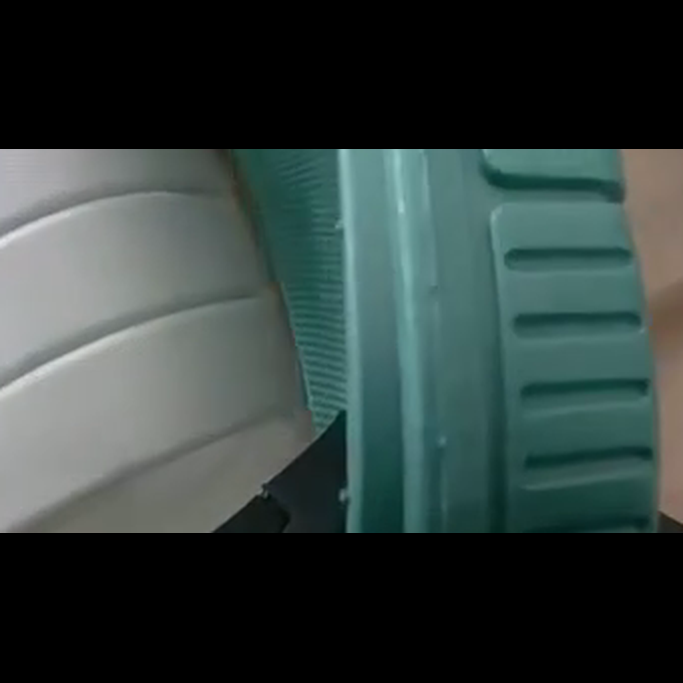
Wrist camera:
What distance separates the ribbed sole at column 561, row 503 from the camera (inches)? 2.2 inches.
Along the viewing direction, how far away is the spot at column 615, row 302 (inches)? 2.3 inches.
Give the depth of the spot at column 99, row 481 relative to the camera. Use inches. 4.5 inches.
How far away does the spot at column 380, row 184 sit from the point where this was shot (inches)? 2.3 inches.
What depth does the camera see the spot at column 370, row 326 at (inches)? 2.2 inches.
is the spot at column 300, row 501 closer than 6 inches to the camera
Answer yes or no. Yes.
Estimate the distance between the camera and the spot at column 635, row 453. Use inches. 2.2 inches.
